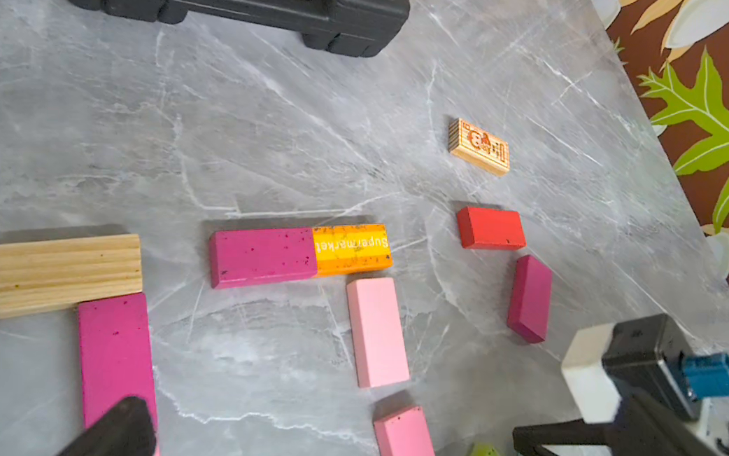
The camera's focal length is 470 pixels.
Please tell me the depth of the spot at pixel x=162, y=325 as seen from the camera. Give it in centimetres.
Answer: That's 25.9 cm.
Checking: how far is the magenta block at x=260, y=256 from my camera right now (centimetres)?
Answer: 28.0 cm, roughly.
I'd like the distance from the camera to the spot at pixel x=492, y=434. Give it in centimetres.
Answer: Around 34.7 cm.
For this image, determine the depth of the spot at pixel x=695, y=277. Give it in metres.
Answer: That's 0.565 m.
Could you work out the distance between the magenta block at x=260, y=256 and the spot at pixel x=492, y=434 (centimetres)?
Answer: 20.1 cm or so.
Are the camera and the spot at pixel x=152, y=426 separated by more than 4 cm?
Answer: yes
